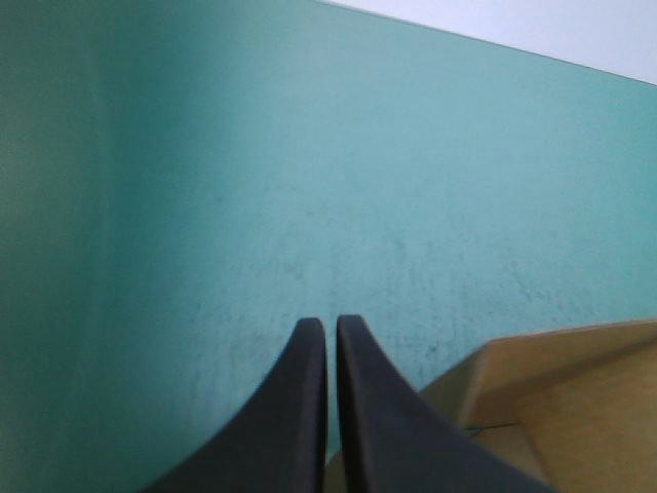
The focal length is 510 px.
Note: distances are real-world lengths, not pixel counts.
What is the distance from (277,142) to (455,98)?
19.5 centimetres

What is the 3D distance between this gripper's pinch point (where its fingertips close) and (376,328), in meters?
0.258

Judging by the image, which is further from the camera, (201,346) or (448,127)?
(448,127)

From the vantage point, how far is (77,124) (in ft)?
1.237

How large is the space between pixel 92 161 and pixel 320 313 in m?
0.197

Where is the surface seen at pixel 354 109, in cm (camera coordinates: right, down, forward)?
(2.7, -10.2, 46.0)

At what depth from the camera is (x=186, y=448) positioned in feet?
0.991

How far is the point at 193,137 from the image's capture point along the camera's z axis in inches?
15.75

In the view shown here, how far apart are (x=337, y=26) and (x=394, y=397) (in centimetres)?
47.4

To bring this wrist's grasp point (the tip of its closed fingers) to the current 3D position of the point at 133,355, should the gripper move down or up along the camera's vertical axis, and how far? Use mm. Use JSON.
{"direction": "down", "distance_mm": 52}

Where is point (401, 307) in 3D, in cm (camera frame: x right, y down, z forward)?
(5.9, 6.5, 38.5)

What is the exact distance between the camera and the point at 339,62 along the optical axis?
0.481 metres

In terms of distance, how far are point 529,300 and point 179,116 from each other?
1.053 ft

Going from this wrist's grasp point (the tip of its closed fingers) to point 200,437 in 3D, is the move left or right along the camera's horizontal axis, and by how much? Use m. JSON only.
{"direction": "left", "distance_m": 0.076}

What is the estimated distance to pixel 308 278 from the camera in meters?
0.373

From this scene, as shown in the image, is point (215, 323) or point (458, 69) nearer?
point (215, 323)

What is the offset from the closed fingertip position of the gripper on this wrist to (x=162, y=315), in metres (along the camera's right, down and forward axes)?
(-0.107, 0.030, 0.212)

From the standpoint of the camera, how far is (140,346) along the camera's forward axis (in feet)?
1.048

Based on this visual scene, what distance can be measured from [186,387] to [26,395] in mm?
87

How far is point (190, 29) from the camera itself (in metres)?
0.450

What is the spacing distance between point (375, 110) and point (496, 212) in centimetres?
14.2

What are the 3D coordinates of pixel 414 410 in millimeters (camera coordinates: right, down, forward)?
(14, 29, 78)

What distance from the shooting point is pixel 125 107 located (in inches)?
15.56

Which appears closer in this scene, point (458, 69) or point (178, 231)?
point (178, 231)

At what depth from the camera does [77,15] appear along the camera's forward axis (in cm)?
42.3
